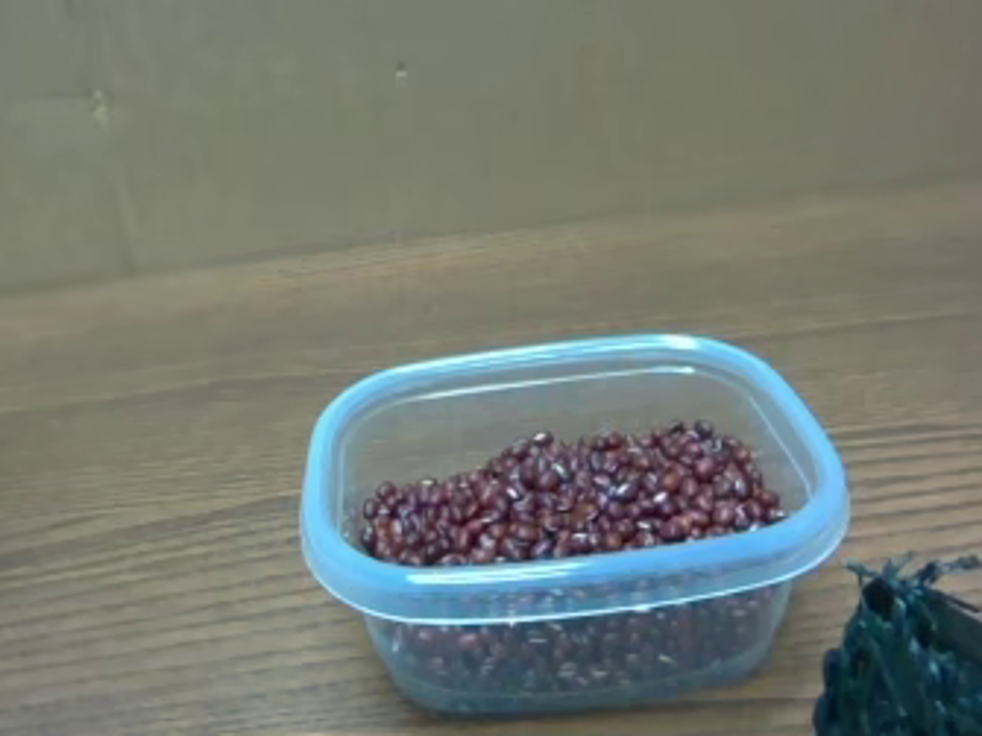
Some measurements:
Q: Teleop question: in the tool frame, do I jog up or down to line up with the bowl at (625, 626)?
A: down
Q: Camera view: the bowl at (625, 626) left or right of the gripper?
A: right
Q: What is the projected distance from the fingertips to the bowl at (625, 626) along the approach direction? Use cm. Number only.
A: 12.9
